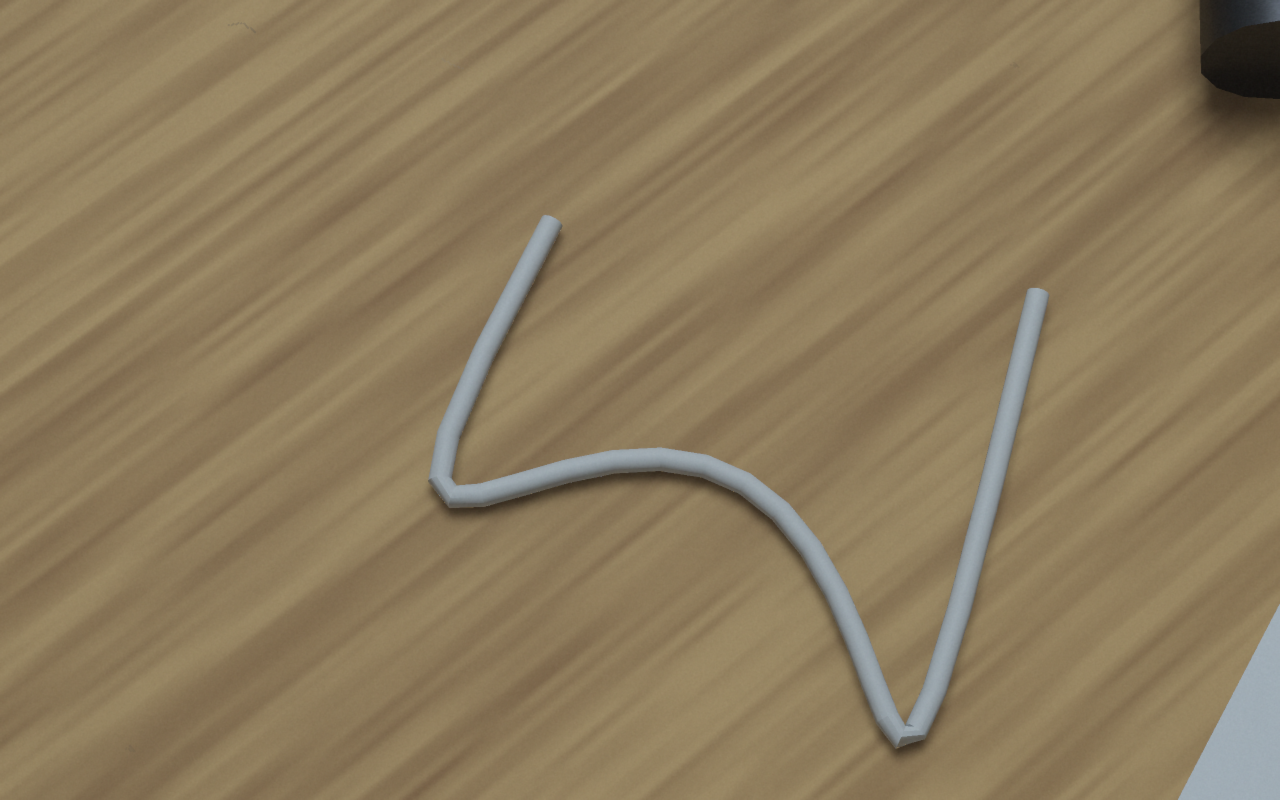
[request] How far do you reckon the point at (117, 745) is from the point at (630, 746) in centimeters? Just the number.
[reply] 8.1
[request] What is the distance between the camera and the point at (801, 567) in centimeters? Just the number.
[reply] 41.3
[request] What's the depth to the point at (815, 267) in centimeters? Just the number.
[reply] 43.3
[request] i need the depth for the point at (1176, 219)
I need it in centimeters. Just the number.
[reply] 43.9
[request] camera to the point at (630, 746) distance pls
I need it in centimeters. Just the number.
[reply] 40.1
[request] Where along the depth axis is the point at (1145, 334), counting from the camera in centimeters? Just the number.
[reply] 43.0
